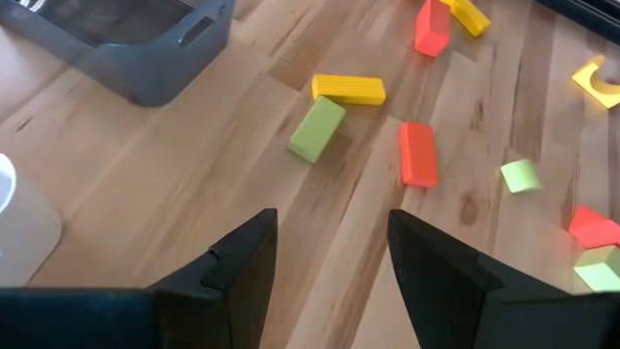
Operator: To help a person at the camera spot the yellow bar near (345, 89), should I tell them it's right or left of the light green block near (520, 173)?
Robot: Left.
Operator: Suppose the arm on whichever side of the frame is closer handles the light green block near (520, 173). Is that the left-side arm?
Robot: No.
